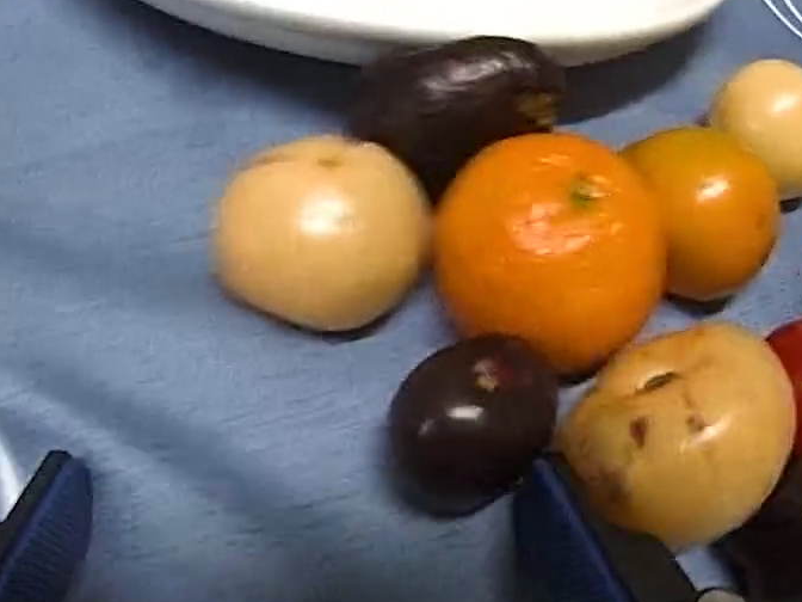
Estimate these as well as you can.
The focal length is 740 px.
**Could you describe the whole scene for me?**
A bright orange citrus fruit sits in the middle of a cluster of pale yellow, orange and dark purple produce on a blue cloth-like surface. The edge of a white dish shows at the top, and a bit of something red peeks in at the right. Two dark blue gripper fingers come in from the bottom, one of them close to a dark purple piece and a spotted yellow one.

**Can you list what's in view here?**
Orange fruits, pale yellow round produce, dark purple produce, something red, a white dish, gripper fingers, blue cloth

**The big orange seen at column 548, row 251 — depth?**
Approx. 4.7 in.

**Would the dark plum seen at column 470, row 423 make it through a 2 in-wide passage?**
Yes.

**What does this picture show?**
A close-up of assorted round fruits or vegetables clustered on a blue surface, with two gripper fingertips reaching in from the bottom.

